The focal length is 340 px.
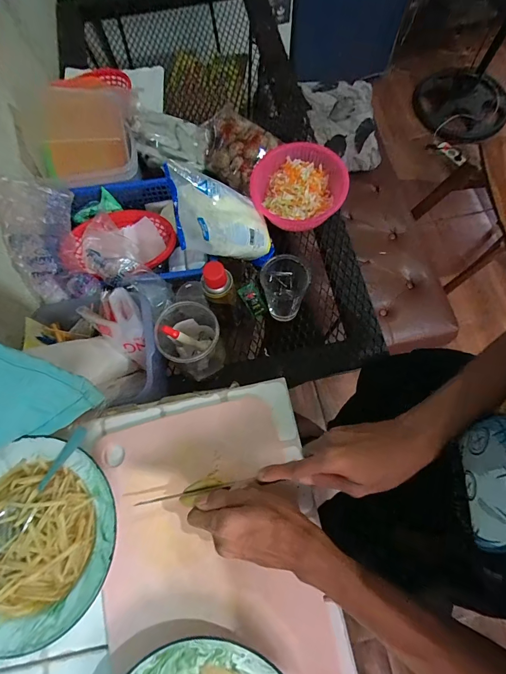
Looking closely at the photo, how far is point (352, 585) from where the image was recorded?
1.000 feet

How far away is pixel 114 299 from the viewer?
478 millimetres

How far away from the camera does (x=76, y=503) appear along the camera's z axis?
0.400 m

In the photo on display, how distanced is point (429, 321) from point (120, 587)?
0.973m

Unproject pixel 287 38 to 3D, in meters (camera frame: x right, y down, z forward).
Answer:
(0.148, -1.269, 1.423)

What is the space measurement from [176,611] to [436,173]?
6.551ft

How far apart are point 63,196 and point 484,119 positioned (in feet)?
6.701

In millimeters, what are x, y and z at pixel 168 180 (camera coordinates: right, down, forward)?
(-143, -264, 563)

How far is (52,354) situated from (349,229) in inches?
38.50

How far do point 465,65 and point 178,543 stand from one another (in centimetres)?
277.9

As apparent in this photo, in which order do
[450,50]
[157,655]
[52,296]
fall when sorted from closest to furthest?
[157,655] < [52,296] < [450,50]

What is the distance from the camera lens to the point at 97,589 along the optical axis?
1.174ft

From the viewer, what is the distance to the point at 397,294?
1.037 m

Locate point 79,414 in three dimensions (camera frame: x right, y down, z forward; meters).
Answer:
(-0.207, 0.092, 0.400)

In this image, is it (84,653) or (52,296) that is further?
(52,296)

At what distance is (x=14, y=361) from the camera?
332mm

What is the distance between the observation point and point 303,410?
1.346 metres

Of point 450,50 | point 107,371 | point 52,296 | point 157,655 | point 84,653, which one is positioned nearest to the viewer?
point 157,655

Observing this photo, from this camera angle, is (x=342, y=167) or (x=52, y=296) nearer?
(x=52, y=296)

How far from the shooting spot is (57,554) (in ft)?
1.242

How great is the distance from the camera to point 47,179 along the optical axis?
65.0 centimetres

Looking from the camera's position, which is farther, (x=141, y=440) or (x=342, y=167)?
(x=342, y=167)

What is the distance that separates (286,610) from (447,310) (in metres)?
0.933
